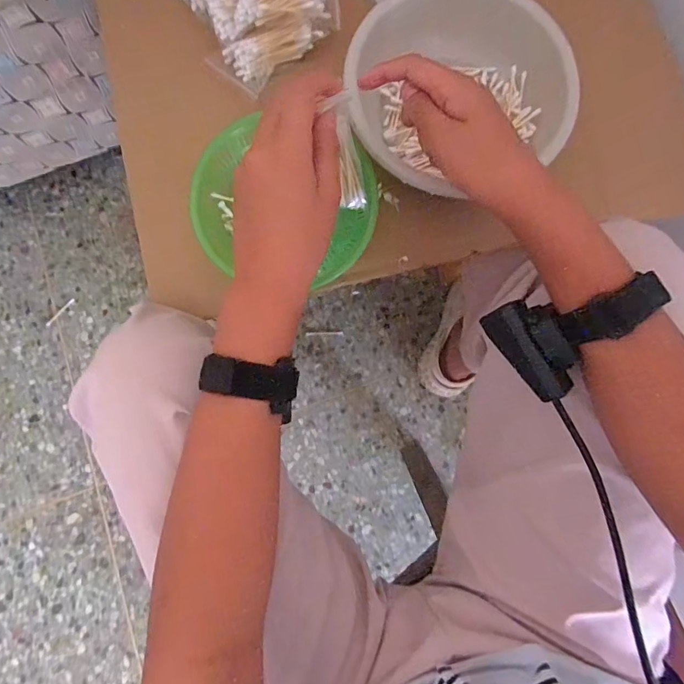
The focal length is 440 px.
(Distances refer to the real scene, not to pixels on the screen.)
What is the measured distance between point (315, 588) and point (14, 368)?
0.77m

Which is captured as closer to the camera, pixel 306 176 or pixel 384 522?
pixel 306 176

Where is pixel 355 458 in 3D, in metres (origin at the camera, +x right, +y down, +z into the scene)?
(0.022, 0.211, 0.831)

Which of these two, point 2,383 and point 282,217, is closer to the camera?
point 282,217

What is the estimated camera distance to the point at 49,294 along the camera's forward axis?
0.83 meters

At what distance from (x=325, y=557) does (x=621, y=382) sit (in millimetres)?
265

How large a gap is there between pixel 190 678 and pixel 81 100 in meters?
0.79

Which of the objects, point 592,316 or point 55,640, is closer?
point 592,316

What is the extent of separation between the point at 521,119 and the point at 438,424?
57.3 centimetres

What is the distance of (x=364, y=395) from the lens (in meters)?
0.84

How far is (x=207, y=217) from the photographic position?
367mm

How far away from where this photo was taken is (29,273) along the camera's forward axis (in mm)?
825

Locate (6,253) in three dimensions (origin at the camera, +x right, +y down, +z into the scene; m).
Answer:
(-0.681, -0.179, 0.827)

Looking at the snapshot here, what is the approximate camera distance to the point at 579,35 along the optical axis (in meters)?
0.55

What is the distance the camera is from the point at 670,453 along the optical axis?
0.27 m

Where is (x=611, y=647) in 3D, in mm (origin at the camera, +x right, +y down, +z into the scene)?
(196, 221, 355)

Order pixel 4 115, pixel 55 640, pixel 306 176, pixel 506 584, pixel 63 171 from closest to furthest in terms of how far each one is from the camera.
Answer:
pixel 306 176, pixel 506 584, pixel 4 115, pixel 55 640, pixel 63 171

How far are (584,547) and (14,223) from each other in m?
1.06

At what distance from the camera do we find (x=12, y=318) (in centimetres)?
81.5

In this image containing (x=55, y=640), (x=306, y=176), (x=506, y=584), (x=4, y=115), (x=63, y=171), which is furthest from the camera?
(x=63, y=171)

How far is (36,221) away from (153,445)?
0.81m

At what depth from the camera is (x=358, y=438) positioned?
0.83 m

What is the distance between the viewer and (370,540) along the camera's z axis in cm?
81.6
